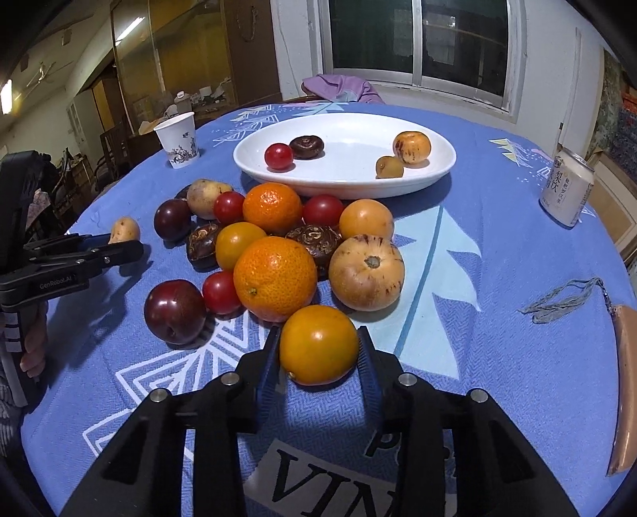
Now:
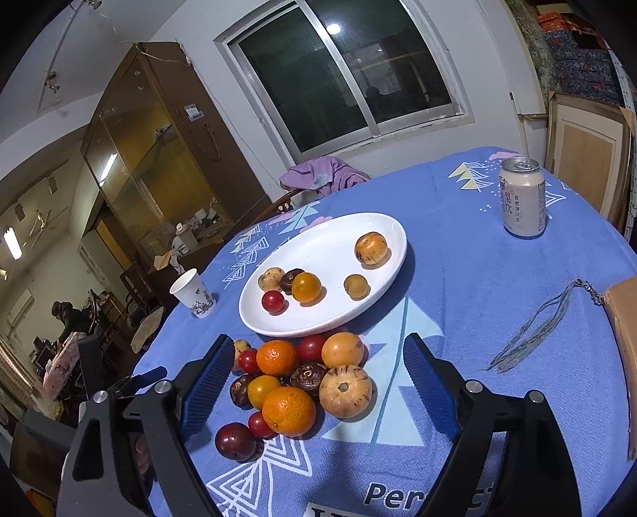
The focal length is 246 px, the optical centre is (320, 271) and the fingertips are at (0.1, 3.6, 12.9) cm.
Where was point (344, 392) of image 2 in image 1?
[373, 269]
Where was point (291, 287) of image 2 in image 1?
[303, 151]
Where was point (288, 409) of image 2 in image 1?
[287, 265]
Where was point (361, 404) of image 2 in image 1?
[392, 294]
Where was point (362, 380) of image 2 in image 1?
[399, 261]
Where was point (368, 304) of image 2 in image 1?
[403, 190]
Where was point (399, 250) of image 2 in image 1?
[446, 162]
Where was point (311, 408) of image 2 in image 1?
[315, 280]
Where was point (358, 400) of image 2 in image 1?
[391, 285]
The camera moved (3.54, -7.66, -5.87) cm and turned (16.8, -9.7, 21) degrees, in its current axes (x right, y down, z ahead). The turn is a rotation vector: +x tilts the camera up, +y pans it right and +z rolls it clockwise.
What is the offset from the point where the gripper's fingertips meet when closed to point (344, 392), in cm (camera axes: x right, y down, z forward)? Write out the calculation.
Match in image 1: (373, 269)
Lens distortion: small
Without the rotation = (373, 269) rotated by (-16.8, 9.7, -21) degrees = (429, 314)
Parallax in x = 429 - 344 = 85 px
Pixels from centre = 429 - 320 = 109 px
Depth = (focal length * move right - pixels from centre * move ahead) / parallax = (246 * 3.54 - 109 * (-5.87)) / 85 = (870.84 - (-639.83)) / 85 = 1510.67 / 85 = 17.8 cm
Right of the camera ≈ 1.9 cm
Down from the camera ≈ 9.7 cm
From the fingertips = (right, down, depth) - fingertips = (1.9, 9.7, 17.8) - (0.1, 3.6, 12.9) = (1.8, 6.1, 4.9) cm
Would closing now pinch that exact spot? no
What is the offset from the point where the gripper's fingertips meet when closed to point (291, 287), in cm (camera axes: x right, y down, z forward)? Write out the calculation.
Match in image 1: (303, 151)
Lens distortion: too large to triangulate
Estimated depth ≈ 34.6 cm
Right of the camera = (x - centre x) * depth / focal length = (291 - 320) * 34.6 / 246 = -4.1 cm
Down from the camera = (y - centre y) * depth / focal length = (287 - 271) * 34.6 / 246 = 2.3 cm
From the fingertips = (right, down, depth) - fingertips = (-4.1, 2.3, 34.6) - (0.1, 3.6, 12.9) = (-4.2, -1.3, 21.7) cm
Would closing now pinch that exact spot? no
